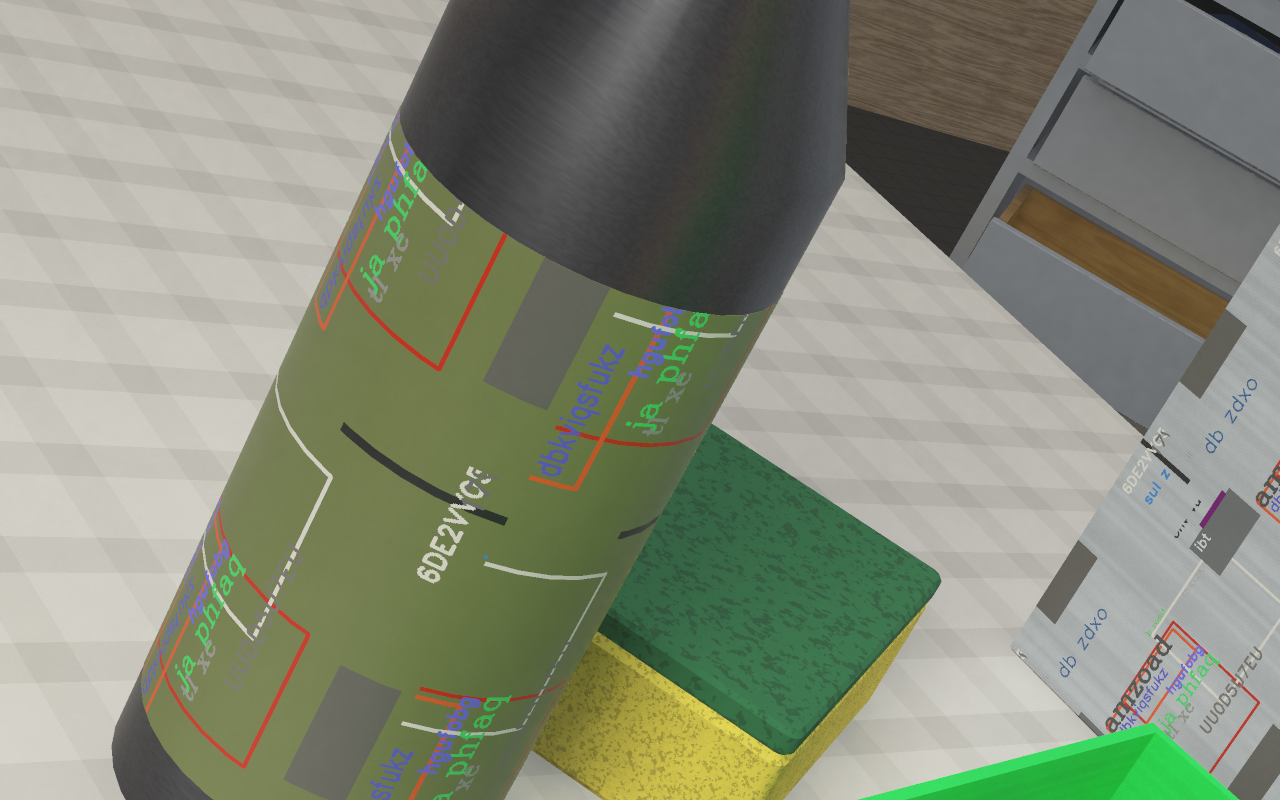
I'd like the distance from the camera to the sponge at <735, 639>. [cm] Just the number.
50.6

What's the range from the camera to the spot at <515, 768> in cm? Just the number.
44.1

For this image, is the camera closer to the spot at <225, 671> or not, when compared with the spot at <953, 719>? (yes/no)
yes

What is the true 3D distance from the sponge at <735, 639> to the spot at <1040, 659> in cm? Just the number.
15.9

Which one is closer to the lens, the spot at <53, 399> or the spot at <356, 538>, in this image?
spot at <356, 538>

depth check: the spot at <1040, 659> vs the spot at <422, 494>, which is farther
spot at <1040, 659>

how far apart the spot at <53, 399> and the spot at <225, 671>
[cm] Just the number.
14.0

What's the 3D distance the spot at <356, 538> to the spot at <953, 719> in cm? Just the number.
23.9

